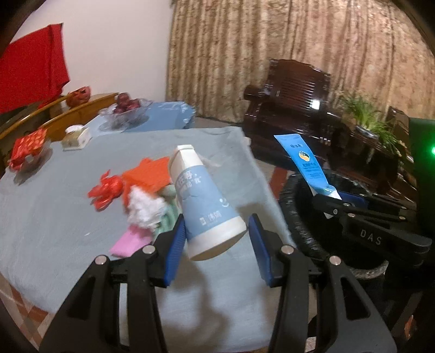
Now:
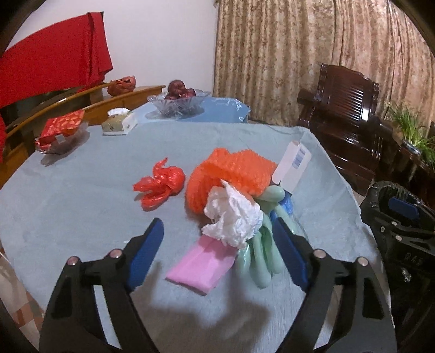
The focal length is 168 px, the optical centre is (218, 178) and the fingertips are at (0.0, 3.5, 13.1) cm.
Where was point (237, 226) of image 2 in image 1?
[139, 215]
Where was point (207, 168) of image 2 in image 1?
[124, 177]
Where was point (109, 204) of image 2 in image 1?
[73, 209]
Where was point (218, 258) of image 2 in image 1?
[140, 238]
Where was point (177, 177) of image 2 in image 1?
[117, 183]
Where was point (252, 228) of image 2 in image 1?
[156, 215]
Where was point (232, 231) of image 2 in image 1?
[136, 219]
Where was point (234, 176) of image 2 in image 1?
[138, 181]
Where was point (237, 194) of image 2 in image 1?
[141, 194]
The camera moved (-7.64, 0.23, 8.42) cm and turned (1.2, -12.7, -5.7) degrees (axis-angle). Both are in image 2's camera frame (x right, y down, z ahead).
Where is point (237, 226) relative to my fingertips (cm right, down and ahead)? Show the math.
In image 1: (139, 215)
Lens distortion: too large to triangulate
Depth by eye ≈ 13.7 cm
Right of the camera ≈ 1.6 cm
Down from the camera ≈ 4.1 cm
From the fingertips = (right, down, depth) − fingertips = (1.6, 4.1, 13.7) − (0.0, 3.5, 13.1) = (1.6, 0.6, 0.6) cm
Would the fingertips close on that exact spot? yes
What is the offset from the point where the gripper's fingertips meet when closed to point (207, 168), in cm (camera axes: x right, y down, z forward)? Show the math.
In image 1: (124, 177)
Lens distortion: too large to triangulate
Depth by eye ≈ 16.7 cm
Right of the camera = (x − centre x) × depth / focal length = (207 − 218) × 16.7 / 168 = -1.1 cm
Down from the camera = (y − centre y) × depth / focal length = (168 − 178) × 16.7 / 168 = -1.0 cm
From the fingertips = (right, down, depth) − fingertips = (-1.1, -1.0, 16.7) − (0.0, 3.5, 13.1) = (-1.1, -4.5, 3.6) cm
Would the fingertips close on that exact spot? no
